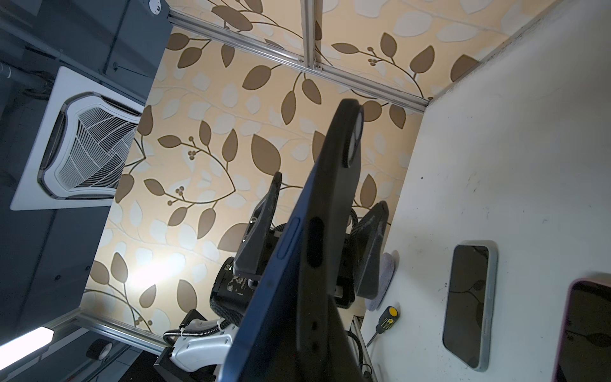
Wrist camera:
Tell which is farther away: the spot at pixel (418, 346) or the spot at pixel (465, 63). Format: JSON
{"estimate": "spot at pixel (465, 63)"}
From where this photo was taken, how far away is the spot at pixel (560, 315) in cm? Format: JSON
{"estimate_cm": 20.9}
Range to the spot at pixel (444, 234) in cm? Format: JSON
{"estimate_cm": 41.7}
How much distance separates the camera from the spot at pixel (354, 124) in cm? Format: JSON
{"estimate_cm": 9.2}
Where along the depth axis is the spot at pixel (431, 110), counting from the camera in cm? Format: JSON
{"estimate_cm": 65.5}
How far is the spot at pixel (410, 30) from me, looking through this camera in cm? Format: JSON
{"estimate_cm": 50.1}
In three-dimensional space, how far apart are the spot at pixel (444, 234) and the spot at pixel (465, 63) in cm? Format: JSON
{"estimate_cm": 41.2}
